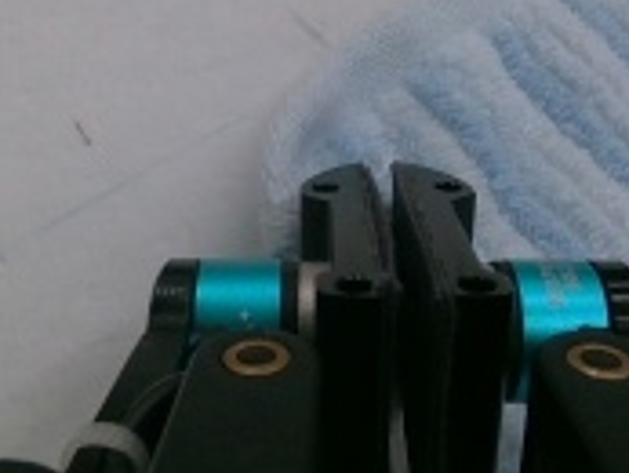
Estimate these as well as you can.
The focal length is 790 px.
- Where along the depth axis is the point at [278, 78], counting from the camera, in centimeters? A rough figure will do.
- about 13cm
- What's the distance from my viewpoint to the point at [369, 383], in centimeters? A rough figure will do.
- about 8cm
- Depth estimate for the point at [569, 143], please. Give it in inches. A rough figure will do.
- about 4in
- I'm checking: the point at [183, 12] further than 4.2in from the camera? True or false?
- true
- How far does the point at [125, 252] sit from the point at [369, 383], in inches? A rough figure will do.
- about 2in
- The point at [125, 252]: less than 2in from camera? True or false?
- false
